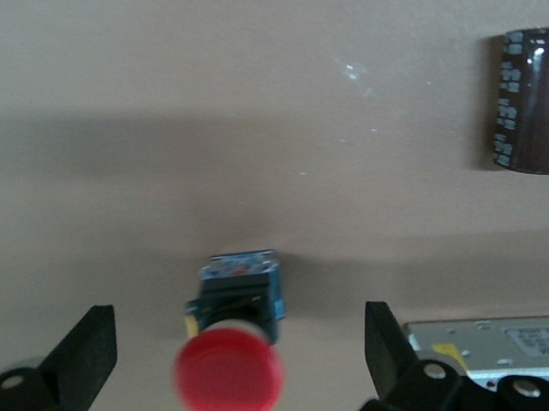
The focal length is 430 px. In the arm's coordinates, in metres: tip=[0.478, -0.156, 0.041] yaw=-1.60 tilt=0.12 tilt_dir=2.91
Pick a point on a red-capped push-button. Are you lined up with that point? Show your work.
Red-capped push-button: pixel (231, 345)
Where the gripper would land: (242, 313)
Gap right in the image ≈ -0.002 m
Gap up in the image ≈ 0.002 m
Image right, in the arm's axes = (cos(yaw), sin(yaw)) = (cos(-1.60), sin(-1.60)) = (-0.029, -1.000)
Image up, in the arm's axes = (-sin(yaw), cos(yaw)) = (1.000, -0.029)
Move = gap right × image right + gap up × image up = -0.002 × (-0.029, -1.000) + 0.002 × (1.000, -0.029) = (0.002, 0.002) m
New position = tip + move = (0.478, -0.156) + (0.002, 0.002) = (0.480, -0.154) m
Length of the move = √(0.002² + 0.002²) = 0.003 m
Lined up (within 0.02 m)? 0.003 < 0.02, so yes
